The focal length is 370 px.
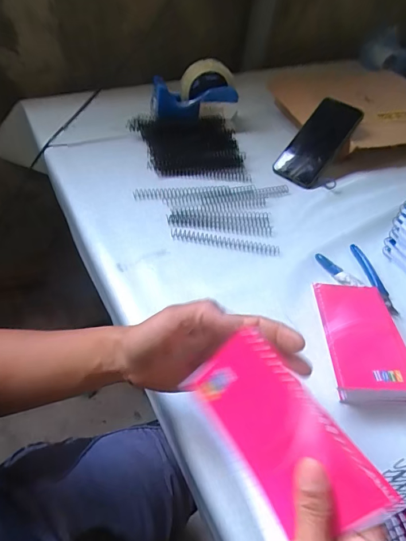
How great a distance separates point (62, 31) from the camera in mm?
734

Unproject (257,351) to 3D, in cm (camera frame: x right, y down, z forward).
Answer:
(3.6, 5.3, 24.2)

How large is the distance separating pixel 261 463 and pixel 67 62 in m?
0.856

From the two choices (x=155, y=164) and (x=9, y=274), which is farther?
(x=9, y=274)

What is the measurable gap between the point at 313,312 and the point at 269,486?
0.250 meters

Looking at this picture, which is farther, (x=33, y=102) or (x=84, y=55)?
(x=84, y=55)

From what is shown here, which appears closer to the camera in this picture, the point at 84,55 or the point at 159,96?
the point at 159,96

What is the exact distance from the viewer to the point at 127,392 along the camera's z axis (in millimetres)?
1137

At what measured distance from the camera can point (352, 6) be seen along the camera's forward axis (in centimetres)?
100.4

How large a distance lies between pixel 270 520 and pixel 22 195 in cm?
90.6

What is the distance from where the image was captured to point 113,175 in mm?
599

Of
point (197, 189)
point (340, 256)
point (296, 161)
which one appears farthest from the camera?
point (296, 161)

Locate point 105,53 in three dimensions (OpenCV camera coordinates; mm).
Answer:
(-206, -461, 780)

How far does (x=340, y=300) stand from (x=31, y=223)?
840 millimetres

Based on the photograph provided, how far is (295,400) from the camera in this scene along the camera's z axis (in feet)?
0.758

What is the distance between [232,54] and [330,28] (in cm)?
34.9

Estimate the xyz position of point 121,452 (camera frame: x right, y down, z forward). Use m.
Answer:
(-0.106, 0.237, 0.478)

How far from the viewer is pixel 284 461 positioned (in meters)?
0.242

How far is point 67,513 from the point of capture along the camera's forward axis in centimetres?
39.3

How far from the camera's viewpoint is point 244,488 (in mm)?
258

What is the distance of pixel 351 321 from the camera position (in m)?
0.406

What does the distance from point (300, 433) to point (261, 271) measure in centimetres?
27.6

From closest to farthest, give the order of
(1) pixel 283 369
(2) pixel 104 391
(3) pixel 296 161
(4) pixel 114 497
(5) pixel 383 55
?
(1) pixel 283 369 < (4) pixel 114 497 < (3) pixel 296 161 < (5) pixel 383 55 < (2) pixel 104 391
